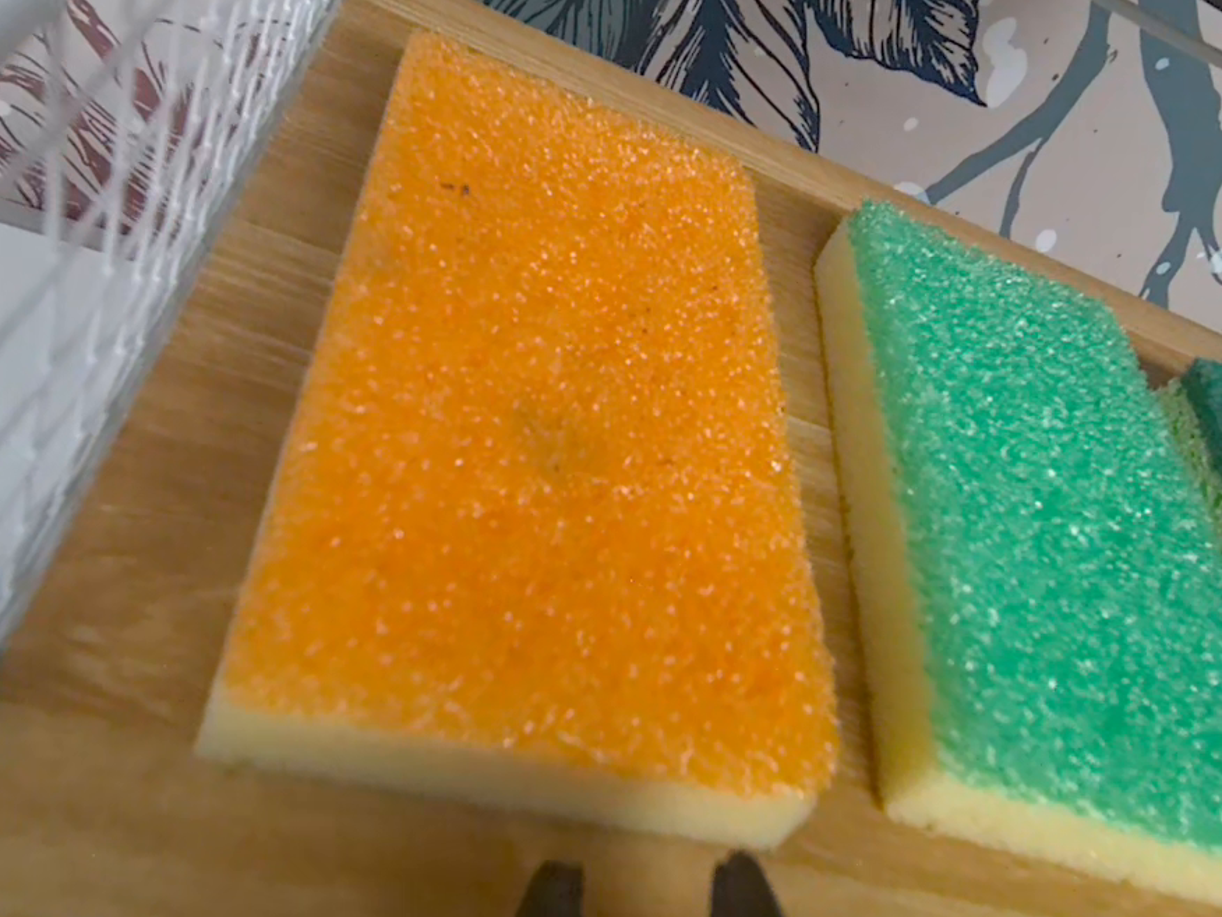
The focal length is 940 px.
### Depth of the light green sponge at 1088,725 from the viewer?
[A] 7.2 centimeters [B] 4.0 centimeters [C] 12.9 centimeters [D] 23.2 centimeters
[C]

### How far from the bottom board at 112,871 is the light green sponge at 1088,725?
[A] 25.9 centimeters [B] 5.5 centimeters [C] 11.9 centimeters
[C]

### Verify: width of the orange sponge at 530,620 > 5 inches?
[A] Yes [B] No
[B]

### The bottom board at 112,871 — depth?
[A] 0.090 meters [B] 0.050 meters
[A]

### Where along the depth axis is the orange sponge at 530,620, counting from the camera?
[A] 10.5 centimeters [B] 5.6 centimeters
[A]

